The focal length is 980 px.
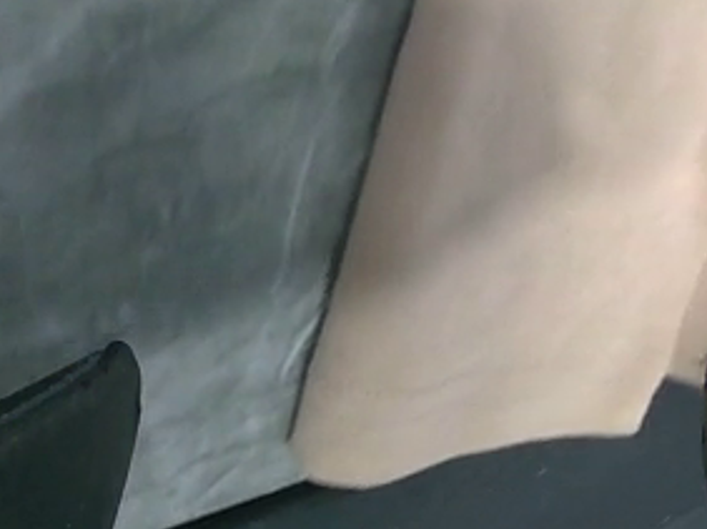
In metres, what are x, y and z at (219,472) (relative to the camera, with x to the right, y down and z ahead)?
(-0.025, 0.040, 0.193)

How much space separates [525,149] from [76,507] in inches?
4.07

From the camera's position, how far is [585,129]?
0.19 meters

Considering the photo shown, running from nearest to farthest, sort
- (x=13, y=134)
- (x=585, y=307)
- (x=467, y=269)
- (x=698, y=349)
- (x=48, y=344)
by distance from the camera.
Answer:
1. (x=13, y=134)
2. (x=48, y=344)
3. (x=467, y=269)
4. (x=585, y=307)
5. (x=698, y=349)

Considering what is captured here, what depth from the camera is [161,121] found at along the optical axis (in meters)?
0.15

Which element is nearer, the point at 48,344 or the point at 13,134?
the point at 13,134

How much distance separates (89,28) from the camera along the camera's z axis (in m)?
0.14

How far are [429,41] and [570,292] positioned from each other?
0.253 feet

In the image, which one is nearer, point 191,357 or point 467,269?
point 191,357

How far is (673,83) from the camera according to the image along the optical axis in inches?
7.77

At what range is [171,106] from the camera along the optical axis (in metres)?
0.15

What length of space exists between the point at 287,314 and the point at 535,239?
5.6cm

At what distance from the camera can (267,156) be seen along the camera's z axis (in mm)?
160

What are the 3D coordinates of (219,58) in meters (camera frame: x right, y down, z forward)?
(-0.019, -0.030, 0.146)

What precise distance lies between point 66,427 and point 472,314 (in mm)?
98

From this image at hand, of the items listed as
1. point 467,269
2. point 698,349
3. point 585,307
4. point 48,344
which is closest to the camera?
point 48,344

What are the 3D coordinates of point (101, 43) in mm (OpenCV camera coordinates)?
(-34, -30, 137)

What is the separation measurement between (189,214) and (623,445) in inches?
6.07

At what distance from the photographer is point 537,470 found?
0.25m

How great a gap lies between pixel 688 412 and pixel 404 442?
10.5cm

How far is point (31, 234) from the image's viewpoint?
5.80 inches

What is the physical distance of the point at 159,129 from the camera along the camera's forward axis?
0.486 ft
